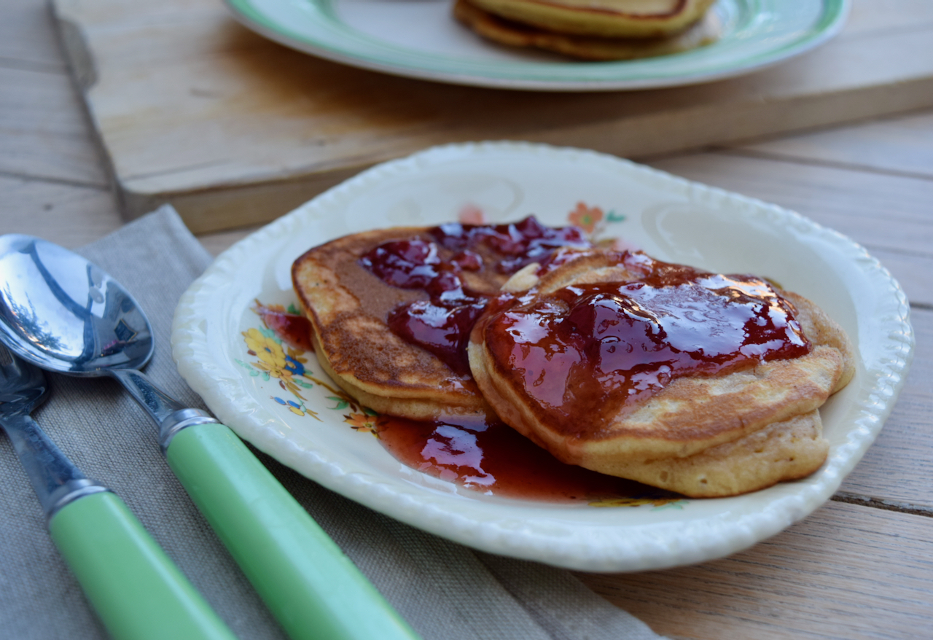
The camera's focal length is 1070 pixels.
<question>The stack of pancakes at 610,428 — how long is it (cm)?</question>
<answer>15.3 cm</answer>
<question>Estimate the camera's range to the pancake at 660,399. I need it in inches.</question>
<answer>11.8 in</answer>
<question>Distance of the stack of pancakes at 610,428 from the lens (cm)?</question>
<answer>29.2 cm</answer>
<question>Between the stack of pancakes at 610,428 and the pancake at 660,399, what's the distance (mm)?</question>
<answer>18 mm</answer>
